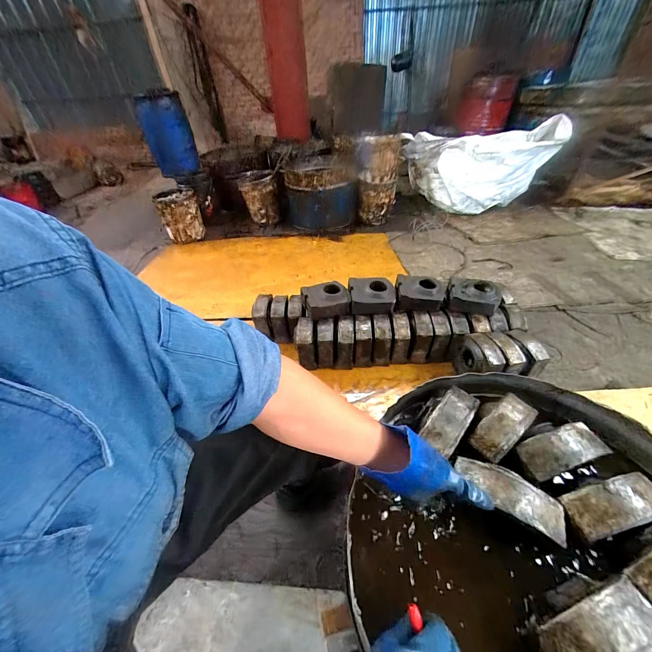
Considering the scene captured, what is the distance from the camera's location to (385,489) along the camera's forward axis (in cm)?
50.1

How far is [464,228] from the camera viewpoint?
2.217m

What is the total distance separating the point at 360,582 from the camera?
0.416 metres

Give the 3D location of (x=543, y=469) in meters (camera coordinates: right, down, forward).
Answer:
(0.361, 0.239, 0.467)

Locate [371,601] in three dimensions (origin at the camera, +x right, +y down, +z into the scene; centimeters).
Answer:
(6.5, 39.1, 39.9)

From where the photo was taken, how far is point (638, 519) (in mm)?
408

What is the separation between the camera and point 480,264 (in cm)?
180.5

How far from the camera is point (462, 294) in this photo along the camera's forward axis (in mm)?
1135

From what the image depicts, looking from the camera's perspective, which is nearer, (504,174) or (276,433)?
(276,433)

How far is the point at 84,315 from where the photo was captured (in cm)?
20.0

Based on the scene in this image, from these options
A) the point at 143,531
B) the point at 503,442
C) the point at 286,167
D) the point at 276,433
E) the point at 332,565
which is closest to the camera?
the point at 143,531

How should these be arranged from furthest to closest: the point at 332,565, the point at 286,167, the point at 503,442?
the point at 286,167 > the point at 332,565 > the point at 503,442

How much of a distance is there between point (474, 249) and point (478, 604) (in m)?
1.984

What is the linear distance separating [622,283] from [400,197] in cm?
171.2

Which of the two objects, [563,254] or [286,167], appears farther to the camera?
[286,167]

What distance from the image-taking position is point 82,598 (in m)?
0.198

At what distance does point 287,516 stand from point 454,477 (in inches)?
21.21

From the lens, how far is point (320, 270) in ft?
6.152

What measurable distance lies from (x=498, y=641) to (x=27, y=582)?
517mm

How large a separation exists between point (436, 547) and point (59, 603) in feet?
1.513

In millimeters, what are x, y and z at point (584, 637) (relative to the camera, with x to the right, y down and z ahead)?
(299, 361, 326)

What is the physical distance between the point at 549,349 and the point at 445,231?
120.0 cm
